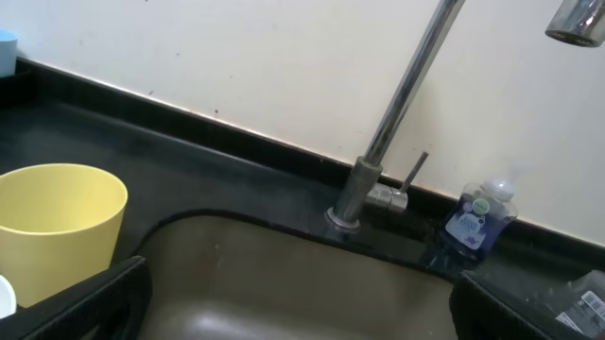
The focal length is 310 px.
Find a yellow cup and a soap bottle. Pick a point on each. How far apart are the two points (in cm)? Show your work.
Yellow cup: pixel (63, 199), depth: about 24.3 cm
Soap bottle: pixel (484, 212), depth: about 43.7 cm
Gap in the image plane: about 44.9 cm
Depth gap = 43.7 - 24.3 = 19.4 cm
Straight-line distance = sqrt(gap in the image plane^2 + depth gap^2) = sqrt(44.9^2 + 19.4^2) = 48.9 cm
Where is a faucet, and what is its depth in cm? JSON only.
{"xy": [577, 27], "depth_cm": 21.7}
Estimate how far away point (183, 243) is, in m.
0.349
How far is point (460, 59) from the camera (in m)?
0.433
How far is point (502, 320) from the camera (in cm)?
7.3
